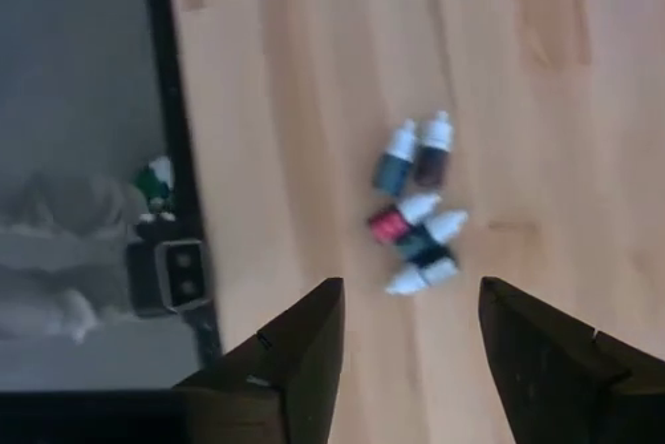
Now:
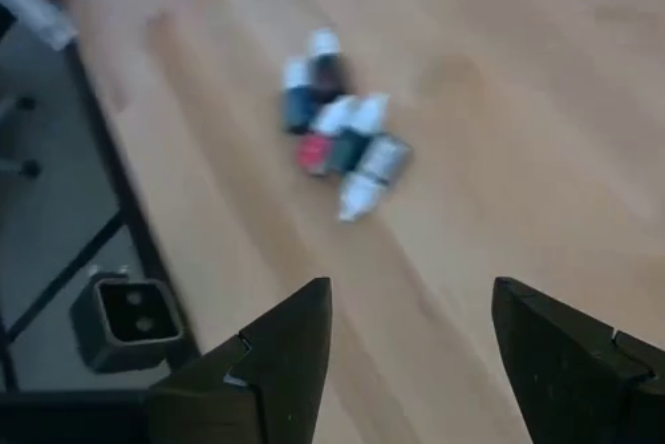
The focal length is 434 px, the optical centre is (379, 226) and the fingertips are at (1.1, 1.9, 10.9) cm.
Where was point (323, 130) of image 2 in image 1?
[404, 214]
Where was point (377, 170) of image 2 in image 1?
[429, 275]
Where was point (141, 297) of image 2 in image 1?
[189, 259]
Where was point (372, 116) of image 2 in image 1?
[449, 232]
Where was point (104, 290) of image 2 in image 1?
[168, 253]
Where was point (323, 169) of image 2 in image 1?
[388, 243]
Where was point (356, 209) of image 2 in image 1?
[399, 289]
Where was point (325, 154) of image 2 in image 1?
[396, 237]
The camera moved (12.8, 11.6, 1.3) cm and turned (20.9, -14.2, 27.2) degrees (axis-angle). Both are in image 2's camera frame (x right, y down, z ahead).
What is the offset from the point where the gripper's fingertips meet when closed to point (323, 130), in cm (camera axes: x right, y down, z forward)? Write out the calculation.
Match in image 1: (404, 214)
Lens distortion: small
Corrected for the turn = (404, 214) rotated by (-20.9, 14.2, -27.2) degrees = (548, 337)
Shift in x = 548 - 323 = 225 px
Pixels from centre = 548 - 379 = 169 px
Depth = (focal length × move right - pixels from centre × move ahead) / shift = (434 × 12.8 - 169 × 1.3) / 225 = (5555.2 - 219.7) / 225 = 5335.5 / 225 = 23.7 cm
Right of the camera = (x - centre x) × depth / focal length = (323 - 379) × 23.7 / 434 = -3.1 cm
Down from the camera = (y - centre y) × depth / focal length = (130 - 226) × 23.7 / 434 = -5.2 cm
Offset = (right, down, depth) - fingertips = (-3.1, -5.2, 23.7) - (1.1, 1.9, 10.9) = (-4.2, -7.1, 12.8) cm
Is that point where the fingertips would close? no
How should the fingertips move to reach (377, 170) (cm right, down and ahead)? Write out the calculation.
Match in image 1: (429, 275)
Lens distortion: small
Corrected for the turn = (429, 275) rotated by (-20.9, 14.2, -27.2) degrees = (615, 391)
Shift in x = 615 - 377 = 238 px
Pixels from centre = 615 - 379 = 236 px
Depth = (focal length × move right - pixels from centre × move ahead) / shift = (434 × 12.8 - 236 × 1.3) / 238 = (5555.2 - 306.8) / 238 = 5248.4 / 238 = 22.1 cm
Right of the camera = (x - centre x) × depth / focal length = (377 - 379) × 22.1 / 434 = -0.1 cm
Down from the camera = (y - centre y) × depth / focal length = (170 - 226) × 22.1 / 434 = -2.9 cm
Offset = (right, down, depth) - fingertips = (-0.1, -2.9, 22.1) - (1.1, 1.9, 10.9) = (-1.2, -4.8, 11.2) cm
Is that point where the fingertips would close? no
